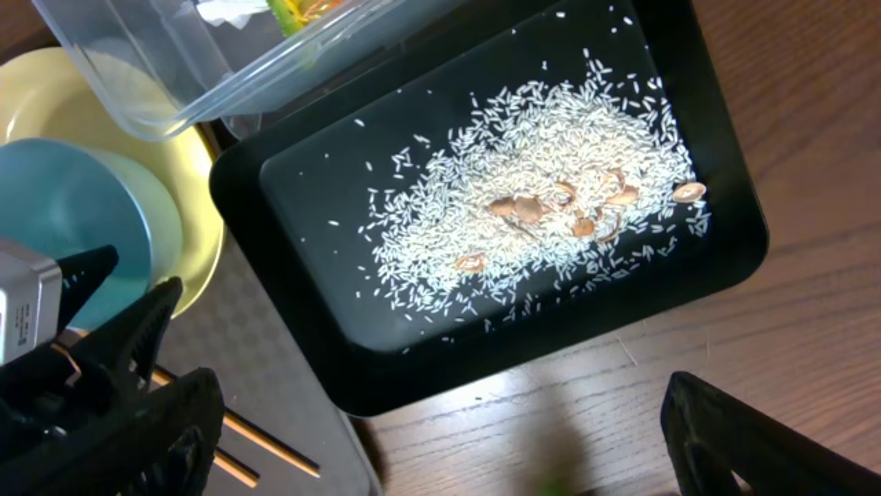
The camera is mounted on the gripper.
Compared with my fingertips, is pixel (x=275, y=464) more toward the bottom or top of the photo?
bottom
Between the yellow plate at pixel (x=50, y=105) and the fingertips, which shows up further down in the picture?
the fingertips
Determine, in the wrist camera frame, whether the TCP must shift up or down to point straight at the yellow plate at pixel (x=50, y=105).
up
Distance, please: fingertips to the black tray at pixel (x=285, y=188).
around 9.2 in
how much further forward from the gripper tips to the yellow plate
around 9.1 in
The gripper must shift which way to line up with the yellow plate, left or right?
left
